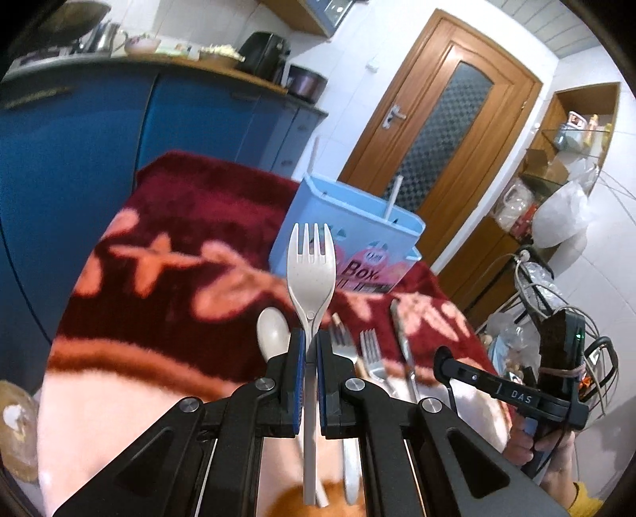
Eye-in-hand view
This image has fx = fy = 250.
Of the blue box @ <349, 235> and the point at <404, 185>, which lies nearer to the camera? The blue box @ <349, 235>
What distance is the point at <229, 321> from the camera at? About 0.197 m
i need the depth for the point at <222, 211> About 0.316 m
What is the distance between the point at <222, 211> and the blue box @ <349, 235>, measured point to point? About 0.180 m
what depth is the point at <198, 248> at About 0.266 m
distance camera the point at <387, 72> About 1.092 m
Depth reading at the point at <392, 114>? About 1.226 m
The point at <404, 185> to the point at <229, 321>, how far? About 1.525 m
